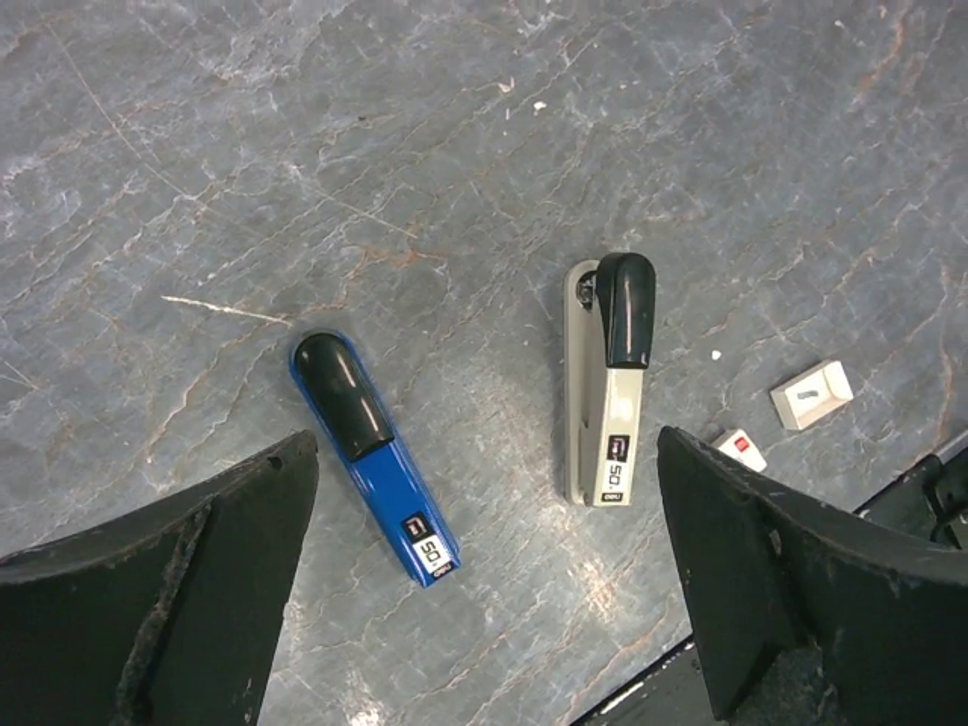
Query: sideways offset the stapler seen at [610, 291] vs gripper
Use centimetres. Use signs: + is right.
Result: +6.7
Query: sideways offset the small white box seen at [819, 392] vs gripper
Use centimetres. Count right as positive.
Result: +22.9
Query: The stapler seen at [610, 291]: still ahead of the fingertips after they advance 10 centimetres in the direction they face? (yes/no)
Result: yes
Query: Distance the end effector must still advance to come level with the small white box seen at [819, 392] (centimetres)?
Result: 16.8
